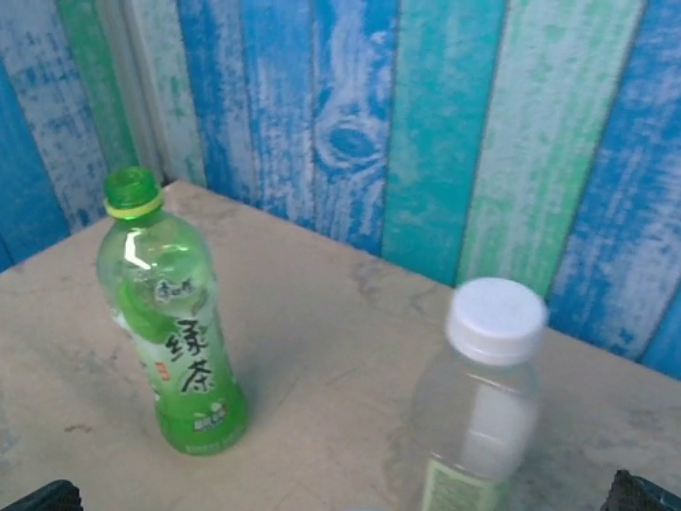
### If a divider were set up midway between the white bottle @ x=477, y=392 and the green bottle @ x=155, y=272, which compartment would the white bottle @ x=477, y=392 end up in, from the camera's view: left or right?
right

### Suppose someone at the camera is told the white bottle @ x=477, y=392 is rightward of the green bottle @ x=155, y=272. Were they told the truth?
yes

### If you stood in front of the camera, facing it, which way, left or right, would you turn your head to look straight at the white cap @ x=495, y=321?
left

